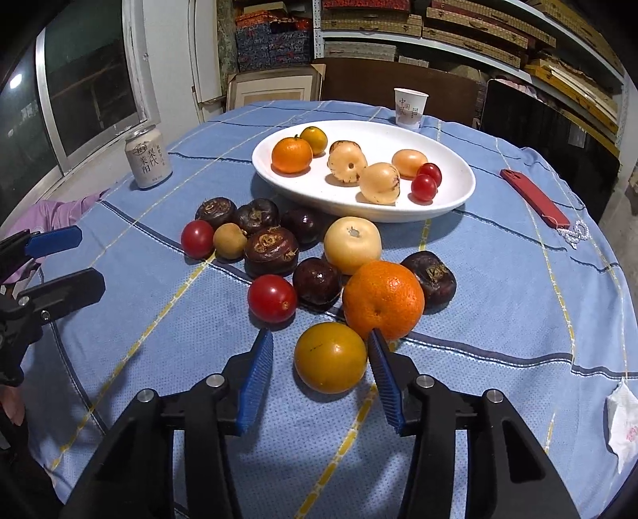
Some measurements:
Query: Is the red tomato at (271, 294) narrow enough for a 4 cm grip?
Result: Yes.
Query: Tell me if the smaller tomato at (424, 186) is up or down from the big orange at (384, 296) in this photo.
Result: Up.
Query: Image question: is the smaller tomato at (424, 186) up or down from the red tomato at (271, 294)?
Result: Up.
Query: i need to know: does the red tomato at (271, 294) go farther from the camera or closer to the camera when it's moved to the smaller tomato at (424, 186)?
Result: Farther.
